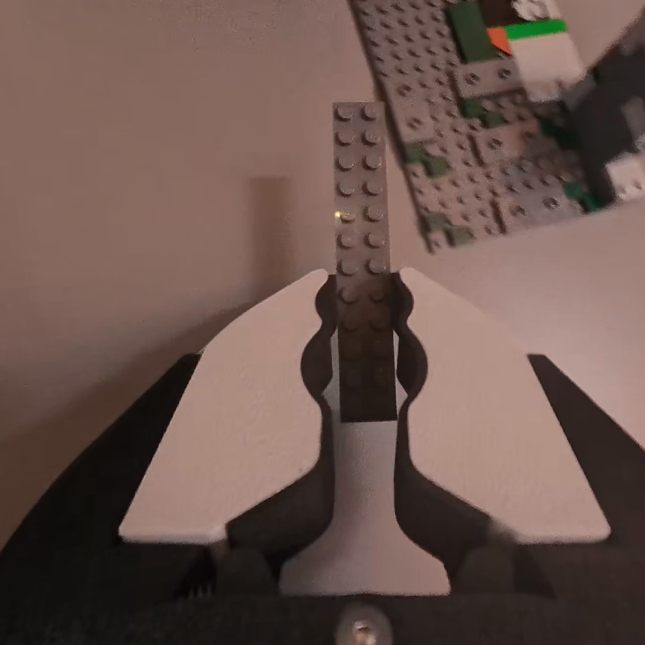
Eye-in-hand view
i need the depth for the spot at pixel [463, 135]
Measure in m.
0.201 metres
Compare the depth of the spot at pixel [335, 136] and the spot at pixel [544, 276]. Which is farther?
The spot at pixel [544, 276]
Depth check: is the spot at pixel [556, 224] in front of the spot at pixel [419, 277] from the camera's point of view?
No
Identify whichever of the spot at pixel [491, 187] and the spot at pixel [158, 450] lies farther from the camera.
The spot at pixel [491, 187]
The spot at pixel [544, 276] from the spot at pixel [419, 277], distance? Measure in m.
0.105 metres
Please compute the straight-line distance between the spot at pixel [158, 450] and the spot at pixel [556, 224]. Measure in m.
0.189 metres
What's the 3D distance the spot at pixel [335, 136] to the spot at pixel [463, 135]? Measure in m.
0.085 metres
